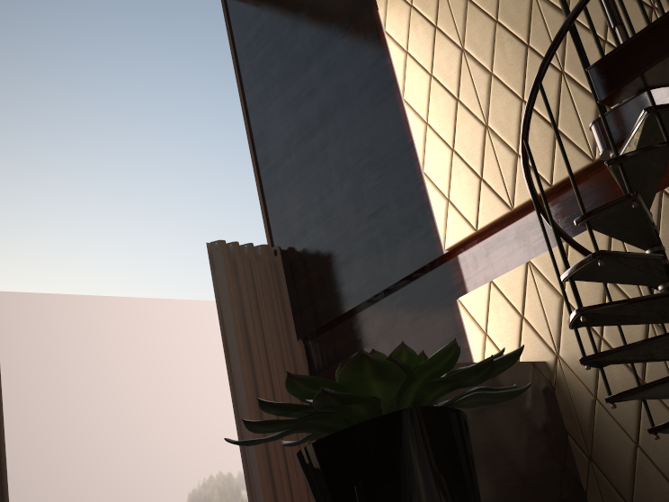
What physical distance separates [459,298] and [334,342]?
141 cm

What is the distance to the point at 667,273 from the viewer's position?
3.39 meters

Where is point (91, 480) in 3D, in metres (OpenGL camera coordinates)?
(-1.73, -1.64, -5.71)

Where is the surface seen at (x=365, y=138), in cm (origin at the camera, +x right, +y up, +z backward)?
(23, 84, -598)

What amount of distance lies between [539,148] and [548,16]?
30.9 inches

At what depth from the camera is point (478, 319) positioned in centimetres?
493

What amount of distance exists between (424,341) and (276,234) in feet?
6.50

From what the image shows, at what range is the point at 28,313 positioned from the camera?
5.96m

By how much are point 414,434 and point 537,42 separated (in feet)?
14.9

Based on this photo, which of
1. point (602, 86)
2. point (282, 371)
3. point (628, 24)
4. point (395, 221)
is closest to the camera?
point (602, 86)

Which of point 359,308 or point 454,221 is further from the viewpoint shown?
point 359,308

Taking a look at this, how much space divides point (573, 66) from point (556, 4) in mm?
417

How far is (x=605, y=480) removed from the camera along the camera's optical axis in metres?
4.16

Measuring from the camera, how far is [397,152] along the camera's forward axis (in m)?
5.69

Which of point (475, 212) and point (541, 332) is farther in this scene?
point (475, 212)

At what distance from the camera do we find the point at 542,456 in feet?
13.6

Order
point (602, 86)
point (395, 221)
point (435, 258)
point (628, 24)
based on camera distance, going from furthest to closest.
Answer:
point (395, 221) → point (435, 258) → point (628, 24) → point (602, 86)

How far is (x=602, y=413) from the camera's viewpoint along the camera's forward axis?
13.8 ft

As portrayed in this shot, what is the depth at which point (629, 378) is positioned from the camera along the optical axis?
13.4 ft

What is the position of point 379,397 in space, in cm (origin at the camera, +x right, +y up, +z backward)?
(3, -11, -62)

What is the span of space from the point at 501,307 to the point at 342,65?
2502mm

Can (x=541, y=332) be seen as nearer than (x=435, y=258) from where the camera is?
Yes

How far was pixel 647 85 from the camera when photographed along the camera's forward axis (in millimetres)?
3125
